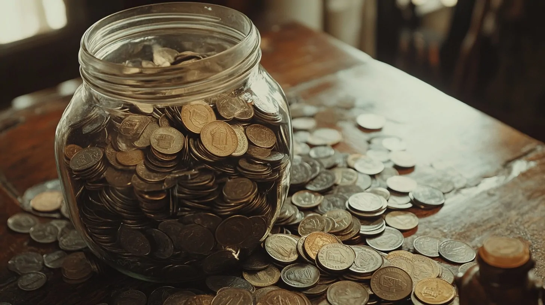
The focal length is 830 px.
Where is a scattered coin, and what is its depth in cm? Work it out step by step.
Location: (456, 251)
Edge pixels: (439, 247), (474, 256)
Apparent size = sqrt((474 - 439)^2 + (256 - 247)^2) = 36 px
Physical size ≈ 2.2 cm
Distance = focal length * physical size / apparent size = 830 * 2.2 / 36 = 50.7 cm
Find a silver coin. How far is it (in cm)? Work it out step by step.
Location: (386, 240)
Edge pixels: (367, 244), (402, 236)
Apparent size = sqrt((402 - 367)^2 + (244 - 236)^2) = 36 px
Physical size ≈ 2.3 cm
Distance = focal length * physical size / apparent size = 830 * 2.3 / 36 = 53.0 cm
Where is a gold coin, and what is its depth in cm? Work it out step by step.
Location: (219, 138)
Edge pixels: (203, 127), (235, 150)
Apparent size = sqrt((235 - 203)^2 + (150 - 127)^2) = 39 px
Physical size ≈ 2.2 cm
Distance = focal length * physical size / apparent size = 830 * 2.2 / 39 = 46.8 cm
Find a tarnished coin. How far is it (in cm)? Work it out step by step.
Location: (228, 282)
Edge pixels: (205, 281), (255, 287)
Apparent size = sqrt((255 - 205)^2 + (287 - 281)^2) = 50 px
Physical size ≈ 3.0 cm
Distance = focal length * physical size / apparent size = 830 * 3.0 / 50 = 49.8 cm
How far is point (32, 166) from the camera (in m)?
0.62
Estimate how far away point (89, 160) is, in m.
0.47
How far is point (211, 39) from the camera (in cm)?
54.5
